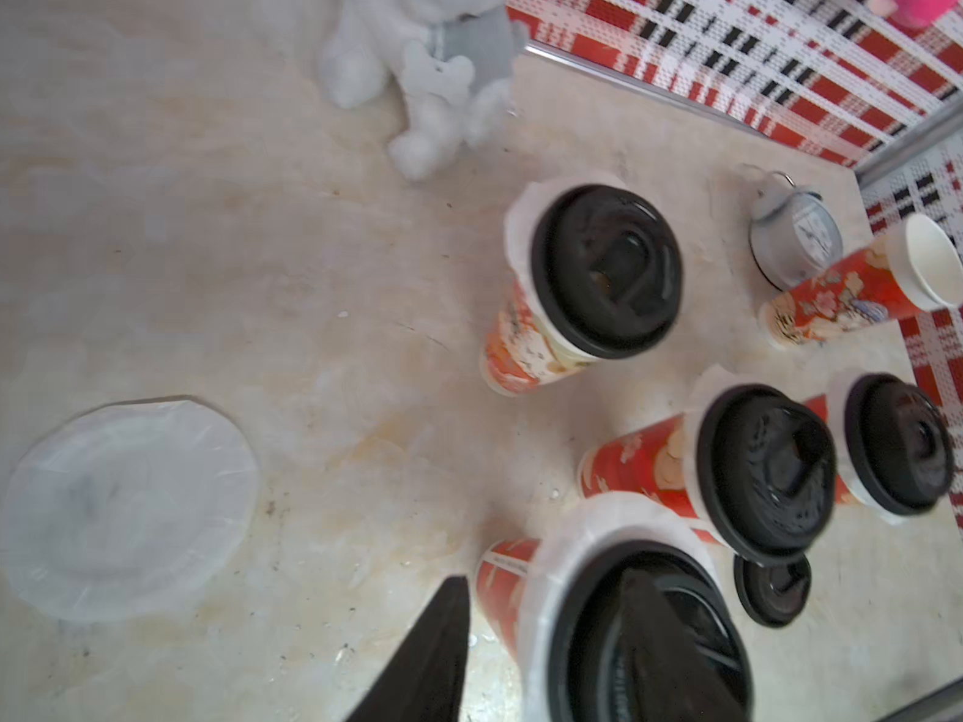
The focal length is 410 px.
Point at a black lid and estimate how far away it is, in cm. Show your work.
Location: (608, 271)
Endpoints: (575, 190), (640, 352)
Size in the image = sqrt((640 - 575)**2 + (352 - 190)**2) = 175 px
True size ~ 8.3 cm
Distance = focal length * true size / size in the image = 410 * 8.3 / 175 = 19.4 cm
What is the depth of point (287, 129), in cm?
34.6
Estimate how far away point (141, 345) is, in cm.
27.0
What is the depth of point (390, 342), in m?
0.334
